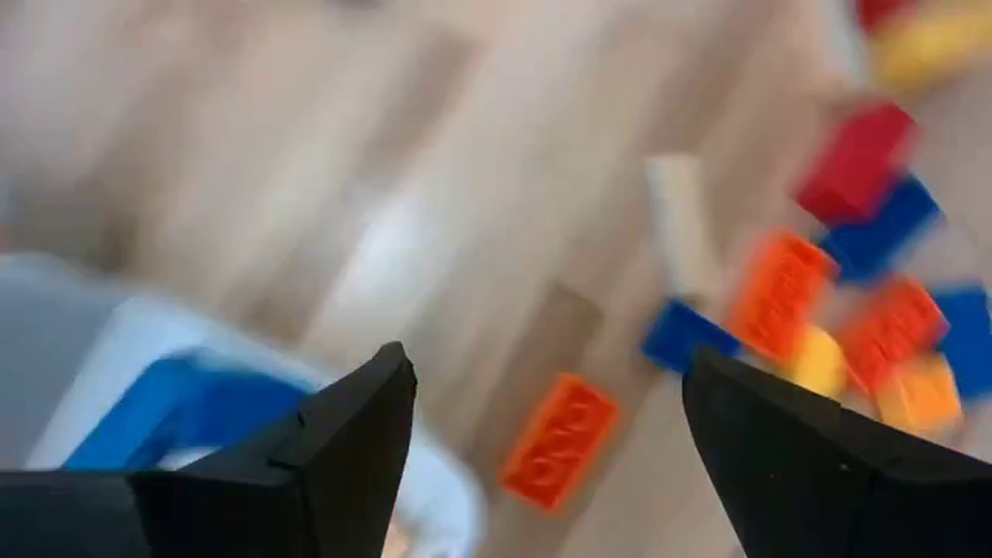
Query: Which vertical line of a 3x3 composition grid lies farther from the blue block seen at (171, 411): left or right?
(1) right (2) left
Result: 1
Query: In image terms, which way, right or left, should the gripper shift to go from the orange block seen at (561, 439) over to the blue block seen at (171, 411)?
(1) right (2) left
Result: 2
